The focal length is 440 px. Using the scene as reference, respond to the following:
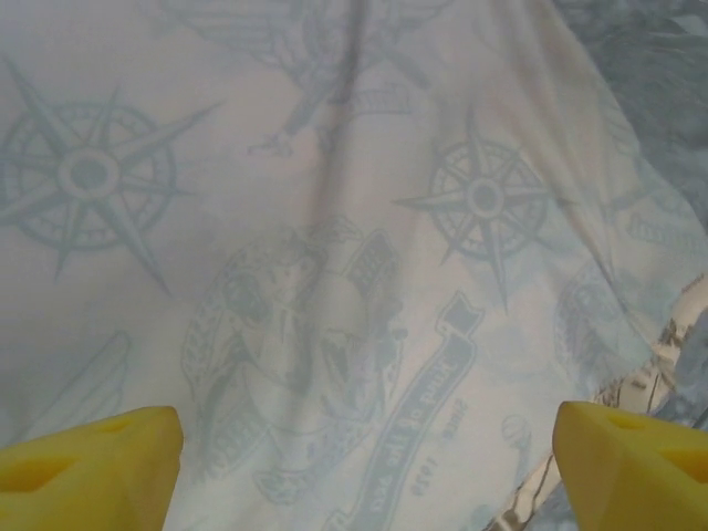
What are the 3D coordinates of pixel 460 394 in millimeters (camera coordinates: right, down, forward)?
(51, 65, 219)

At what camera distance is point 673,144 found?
0.30 metres

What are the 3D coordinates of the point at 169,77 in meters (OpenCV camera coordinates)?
(-0.092, -0.091, 0.209)

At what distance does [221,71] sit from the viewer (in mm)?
217

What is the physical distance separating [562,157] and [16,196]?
288 mm

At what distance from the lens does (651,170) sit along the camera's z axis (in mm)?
288

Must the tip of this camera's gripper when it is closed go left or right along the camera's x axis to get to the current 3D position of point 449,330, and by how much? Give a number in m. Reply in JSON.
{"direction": "right", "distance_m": 0.045}

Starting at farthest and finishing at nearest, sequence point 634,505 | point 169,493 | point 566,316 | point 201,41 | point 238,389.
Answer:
point 566,316
point 201,41
point 238,389
point 169,493
point 634,505

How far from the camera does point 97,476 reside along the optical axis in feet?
0.22

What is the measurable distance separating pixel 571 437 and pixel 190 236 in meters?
0.17

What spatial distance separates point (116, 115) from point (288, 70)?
0.09 metres

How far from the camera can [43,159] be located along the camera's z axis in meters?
0.19

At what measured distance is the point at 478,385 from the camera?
223 millimetres

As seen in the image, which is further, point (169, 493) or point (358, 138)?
point (358, 138)

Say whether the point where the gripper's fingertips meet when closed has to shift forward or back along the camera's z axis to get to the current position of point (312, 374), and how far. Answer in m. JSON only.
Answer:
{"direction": "forward", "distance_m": 0.108}

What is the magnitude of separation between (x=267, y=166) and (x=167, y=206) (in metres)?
0.05

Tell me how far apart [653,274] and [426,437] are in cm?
18.2

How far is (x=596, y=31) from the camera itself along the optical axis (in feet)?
0.98

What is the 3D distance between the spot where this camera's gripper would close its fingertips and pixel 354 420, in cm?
11.5

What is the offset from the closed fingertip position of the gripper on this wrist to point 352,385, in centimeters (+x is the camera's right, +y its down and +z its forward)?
(-0.5, 2.1, 11.2)

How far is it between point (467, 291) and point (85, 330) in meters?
0.18

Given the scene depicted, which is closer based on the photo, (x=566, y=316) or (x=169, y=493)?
(x=169, y=493)

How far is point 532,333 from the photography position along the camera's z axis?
0.780 feet

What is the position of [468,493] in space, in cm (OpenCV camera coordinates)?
(5.3, 11.1, 21.0)

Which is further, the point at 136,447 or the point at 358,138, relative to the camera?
the point at 358,138

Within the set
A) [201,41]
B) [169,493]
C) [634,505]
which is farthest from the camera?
[201,41]

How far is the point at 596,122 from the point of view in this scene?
283 mm
